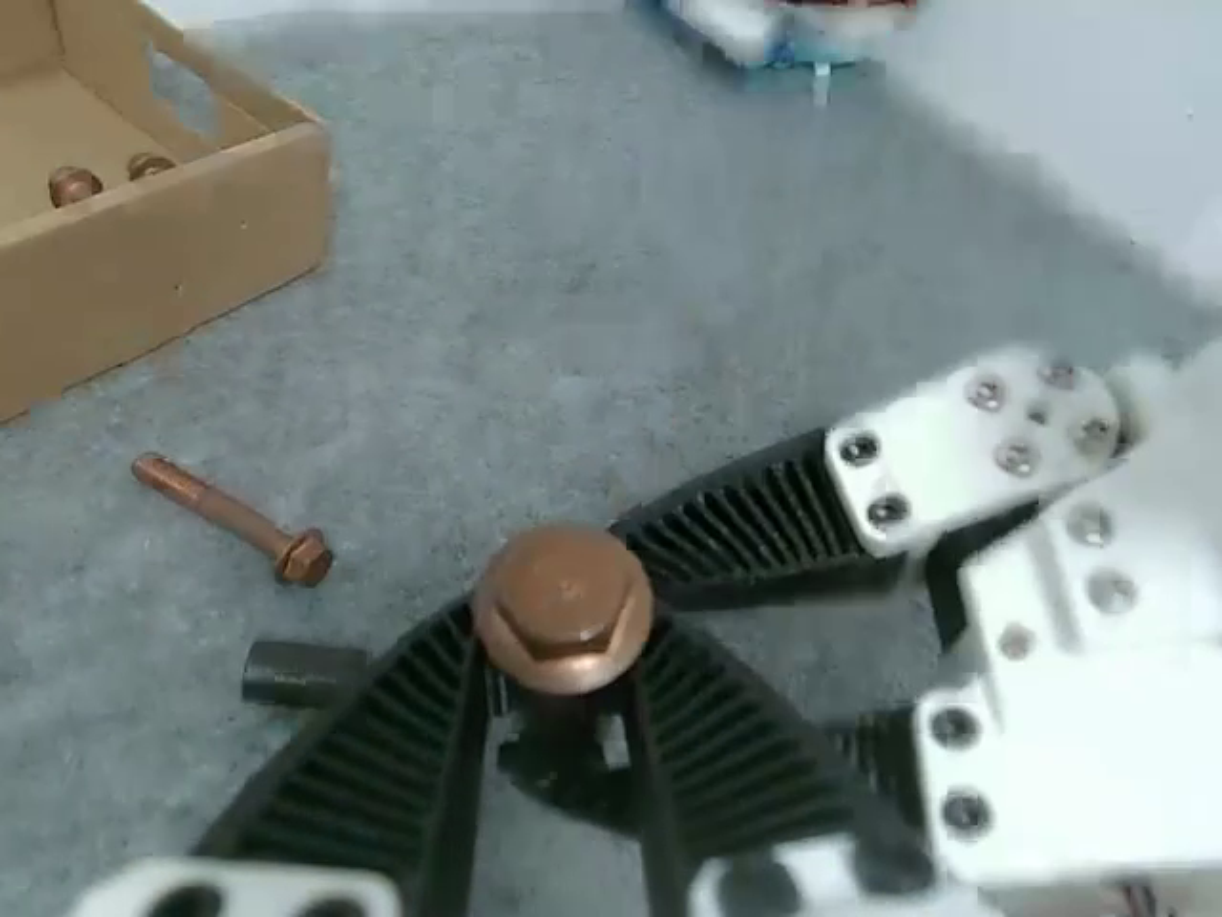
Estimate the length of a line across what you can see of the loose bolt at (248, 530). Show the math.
Physical size: about 7.3 cm
Endpoints: (136, 477), (327, 568)
Apparent size = sqrt((327 - 136)^2 + (568 - 477)^2) = 212 px
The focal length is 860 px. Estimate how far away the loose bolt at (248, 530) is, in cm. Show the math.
Distance = focal length * physical size / apparent size = 860 * 7.3 / 212 = 29.6 cm
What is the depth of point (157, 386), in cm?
31.5
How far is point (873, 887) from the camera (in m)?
0.073
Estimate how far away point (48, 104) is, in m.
0.400
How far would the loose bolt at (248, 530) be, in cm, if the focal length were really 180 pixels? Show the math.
Distance = focal length * physical size / apparent size = 180 * 7.3 / 212 = 6.2 cm
